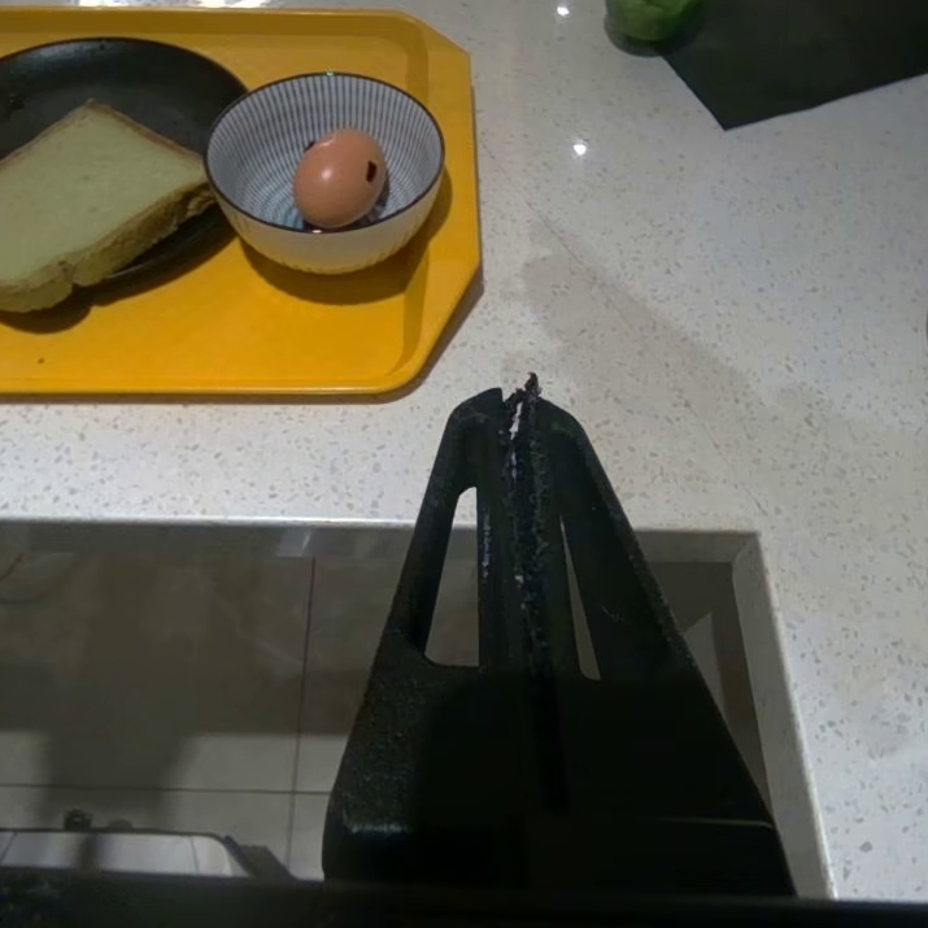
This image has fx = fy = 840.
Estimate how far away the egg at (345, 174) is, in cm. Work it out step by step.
Physical size ≈ 4.9 cm
Endpoints: (295, 200), (383, 156)
Size in the image = √((383 - 295)² + (200 - 156)²) = 98 px
Depth = focal length × physical size / size in the image = 840 × 4.9 / 98 = 42.0 cm
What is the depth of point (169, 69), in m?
0.494
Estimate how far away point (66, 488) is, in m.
0.373
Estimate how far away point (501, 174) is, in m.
0.474
